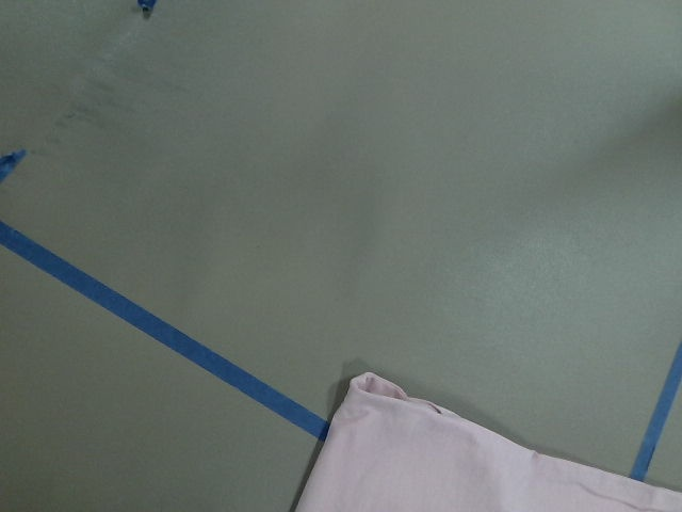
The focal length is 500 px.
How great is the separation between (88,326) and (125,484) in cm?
8.1

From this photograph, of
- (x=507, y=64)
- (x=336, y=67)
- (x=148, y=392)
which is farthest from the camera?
(x=507, y=64)

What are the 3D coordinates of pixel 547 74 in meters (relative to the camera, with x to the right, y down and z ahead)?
(0.139, -0.125, 0.335)

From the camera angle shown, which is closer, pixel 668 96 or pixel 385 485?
pixel 385 485

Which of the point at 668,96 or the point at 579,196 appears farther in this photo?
the point at 668,96

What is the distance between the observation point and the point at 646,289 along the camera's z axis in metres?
0.321

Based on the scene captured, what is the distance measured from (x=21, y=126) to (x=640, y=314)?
1.259ft

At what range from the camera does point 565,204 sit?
321 mm

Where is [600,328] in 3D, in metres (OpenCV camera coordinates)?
(0.162, 0.043, 0.310)

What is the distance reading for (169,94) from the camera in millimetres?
285

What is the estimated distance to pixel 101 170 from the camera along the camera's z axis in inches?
10.67

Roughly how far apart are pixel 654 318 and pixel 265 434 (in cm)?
25.4

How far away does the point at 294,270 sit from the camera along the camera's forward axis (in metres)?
0.281

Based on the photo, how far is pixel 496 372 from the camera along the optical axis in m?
0.292

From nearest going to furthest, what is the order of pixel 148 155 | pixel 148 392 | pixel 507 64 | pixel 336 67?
pixel 148 392 < pixel 148 155 < pixel 336 67 < pixel 507 64

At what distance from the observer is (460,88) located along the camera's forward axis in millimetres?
321

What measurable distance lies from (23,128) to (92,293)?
0.323 ft

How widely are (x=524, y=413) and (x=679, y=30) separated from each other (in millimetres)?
305

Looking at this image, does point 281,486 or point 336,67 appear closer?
point 281,486

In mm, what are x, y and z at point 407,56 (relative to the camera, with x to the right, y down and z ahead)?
(42, -130, 318)

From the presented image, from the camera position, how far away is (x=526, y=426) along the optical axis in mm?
291

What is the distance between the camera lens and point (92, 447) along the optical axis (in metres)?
0.247
